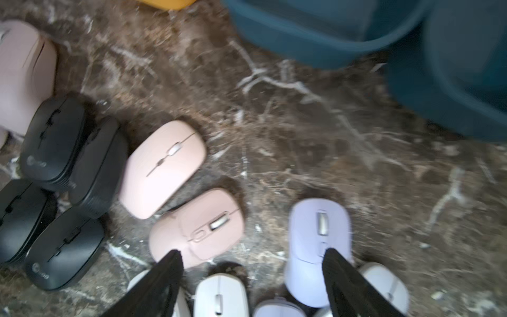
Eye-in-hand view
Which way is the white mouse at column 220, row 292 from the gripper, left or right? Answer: left
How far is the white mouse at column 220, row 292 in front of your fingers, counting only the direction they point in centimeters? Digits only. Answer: 4.6
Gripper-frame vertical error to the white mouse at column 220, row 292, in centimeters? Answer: 11.5 down
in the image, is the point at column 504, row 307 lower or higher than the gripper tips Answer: lower
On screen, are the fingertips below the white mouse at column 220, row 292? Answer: no
